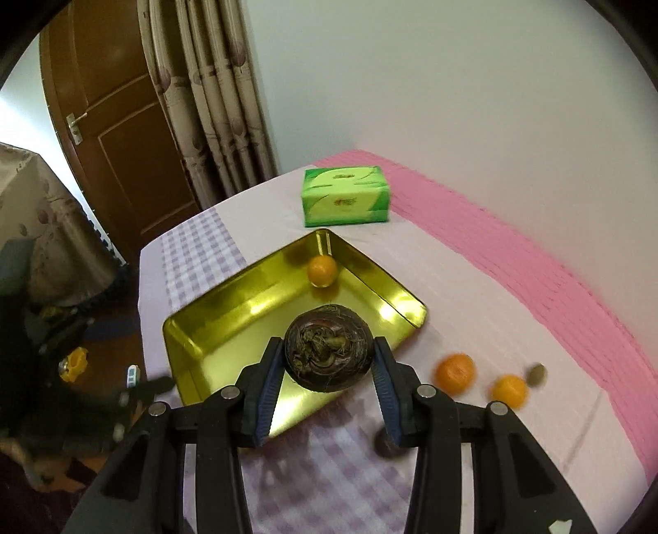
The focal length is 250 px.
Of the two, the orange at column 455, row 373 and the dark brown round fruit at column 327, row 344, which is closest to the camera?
The closer one is the dark brown round fruit.
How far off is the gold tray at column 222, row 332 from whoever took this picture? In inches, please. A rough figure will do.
About 11 in from the camera.
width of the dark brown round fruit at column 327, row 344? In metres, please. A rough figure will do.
It's about 0.04 m across.
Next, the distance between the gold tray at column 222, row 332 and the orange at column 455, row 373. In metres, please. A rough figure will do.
That's roughly 0.26 m.
